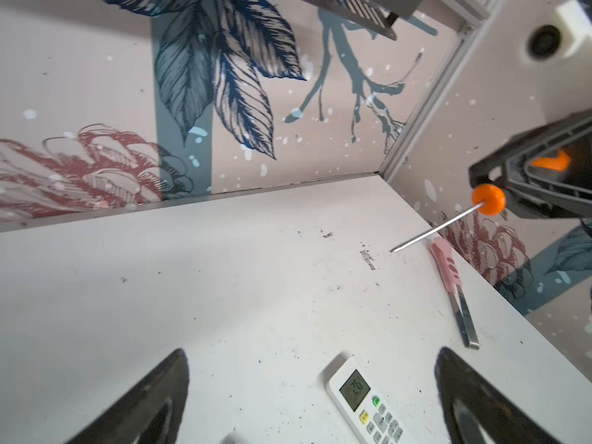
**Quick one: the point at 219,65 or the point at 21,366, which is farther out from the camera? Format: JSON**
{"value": "point at 219,65"}

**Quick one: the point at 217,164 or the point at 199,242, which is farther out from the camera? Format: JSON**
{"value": "point at 217,164"}

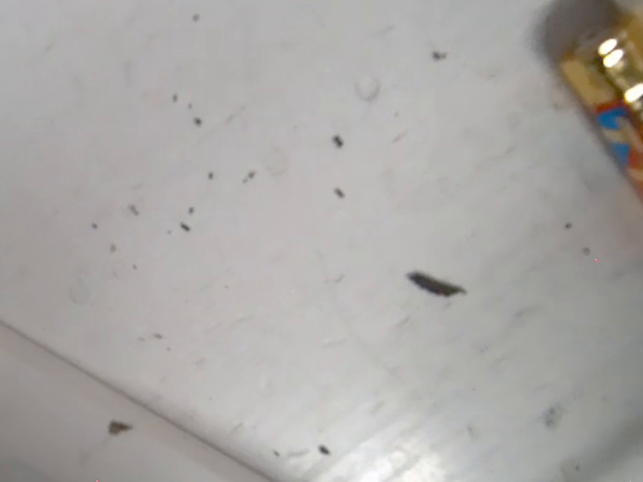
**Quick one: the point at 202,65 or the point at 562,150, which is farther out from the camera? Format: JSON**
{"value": "point at 562,150"}

